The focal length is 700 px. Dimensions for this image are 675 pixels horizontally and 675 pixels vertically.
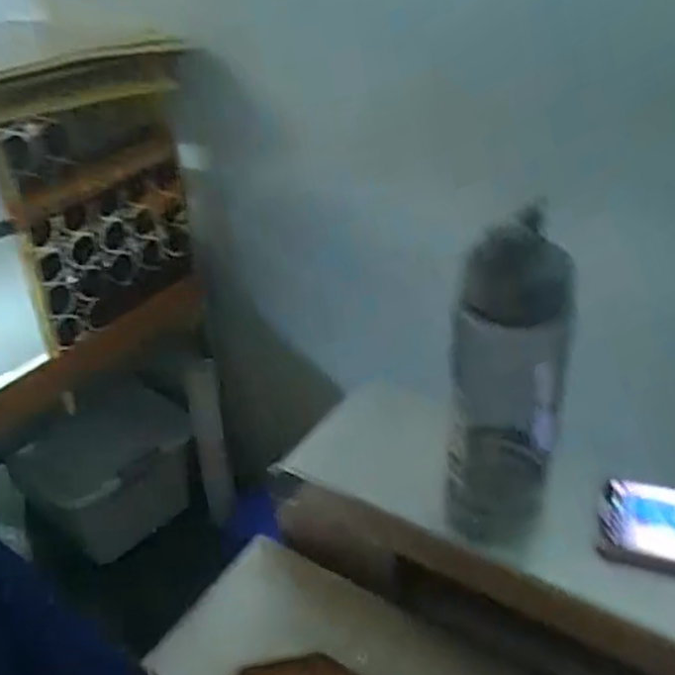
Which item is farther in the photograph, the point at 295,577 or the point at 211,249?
the point at 211,249

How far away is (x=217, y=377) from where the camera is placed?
1.771 meters

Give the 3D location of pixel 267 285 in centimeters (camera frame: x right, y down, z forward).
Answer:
(-16.7, -12.6, 169.4)

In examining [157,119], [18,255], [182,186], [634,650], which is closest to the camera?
[634,650]

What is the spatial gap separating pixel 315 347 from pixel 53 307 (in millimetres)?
639

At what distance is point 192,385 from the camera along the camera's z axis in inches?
68.38

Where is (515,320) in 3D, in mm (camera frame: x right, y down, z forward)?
(130, -13, 512)

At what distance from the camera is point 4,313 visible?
1.255 meters

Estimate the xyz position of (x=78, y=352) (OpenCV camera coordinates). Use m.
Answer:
(-0.521, 0.030, 1.431)

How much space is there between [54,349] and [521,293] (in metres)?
1.121

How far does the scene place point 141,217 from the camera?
1.487m

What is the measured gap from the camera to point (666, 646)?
1.738ft

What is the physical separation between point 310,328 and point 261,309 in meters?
0.129

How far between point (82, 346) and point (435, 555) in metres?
1.036

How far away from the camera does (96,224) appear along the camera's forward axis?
4.526ft

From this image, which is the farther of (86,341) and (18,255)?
(86,341)

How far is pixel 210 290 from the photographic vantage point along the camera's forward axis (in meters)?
1.701

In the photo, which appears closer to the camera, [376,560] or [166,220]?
[376,560]

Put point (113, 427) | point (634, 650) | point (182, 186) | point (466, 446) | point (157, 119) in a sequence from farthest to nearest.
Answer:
point (113, 427) > point (182, 186) > point (157, 119) > point (466, 446) > point (634, 650)

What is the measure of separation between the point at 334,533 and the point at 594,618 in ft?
0.764

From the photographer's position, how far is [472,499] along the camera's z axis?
0.640 m

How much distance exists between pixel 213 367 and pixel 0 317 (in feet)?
1.929

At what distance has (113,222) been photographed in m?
1.422
